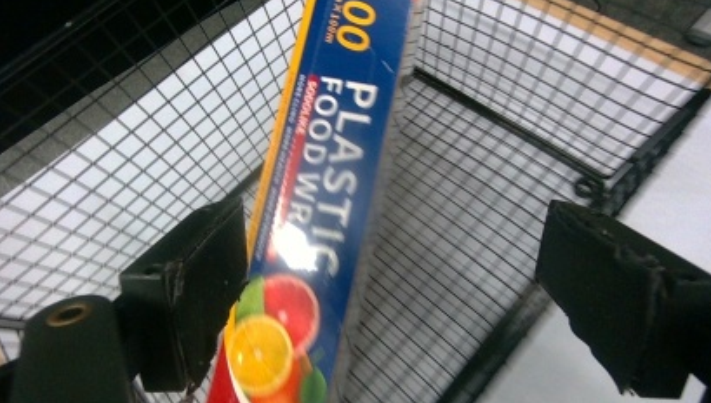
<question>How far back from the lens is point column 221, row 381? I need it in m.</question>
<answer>The depth is 0.153 meters.</answer>
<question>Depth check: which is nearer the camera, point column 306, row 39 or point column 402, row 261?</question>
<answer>I'd say point column 306, row 39.</answer>
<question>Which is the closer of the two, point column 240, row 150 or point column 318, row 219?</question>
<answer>point column 318, row 219</answer>
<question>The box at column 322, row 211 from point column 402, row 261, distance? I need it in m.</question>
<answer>0.110 meters</answer>
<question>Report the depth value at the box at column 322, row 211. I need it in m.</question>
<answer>Its depth is about 0.158 meters.</answer>
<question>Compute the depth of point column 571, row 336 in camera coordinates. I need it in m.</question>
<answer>It's roughly 0.221 meters from the lens.</answer>
